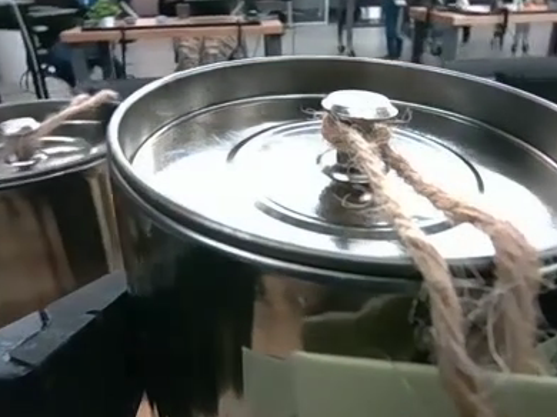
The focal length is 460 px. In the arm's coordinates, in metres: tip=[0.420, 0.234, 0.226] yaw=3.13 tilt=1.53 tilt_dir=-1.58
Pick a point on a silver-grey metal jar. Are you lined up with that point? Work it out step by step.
Silver-grey metal jar: pixel (270, 269)
Where the gripper would land, going straight down: (330, 285)
Error right in the image: about -0.015 m
Error up in the image: about -0.042 m, after correcting for the viewing angle (in raw pixels, the point is above the landing spot)
Image right, in the arm's axes = (cos(yaw), sin(yaw)) = (cos(3.13), sin(3.13)) = (-1.000, 0.012)
Image up, in the arm's axes = (-sin(yaw), cos(yaw)) = (-0.012, -1.000)
Move = error right * image right + error up * image up = -0.015 * (-1.000, 0.012) + (-0.042) * (-0.012, -1.000) = (0.016, 0.042) m
Target = tip + move = (0.420, 0.234) + (0.016, 0.042) = (0.436, 0.276) m
Length of the move = sqrt(0.016^2 + 0.042^2) = 0.045 m
Lined up (within 0.02 m)? 0.045 >= 0.02, so no
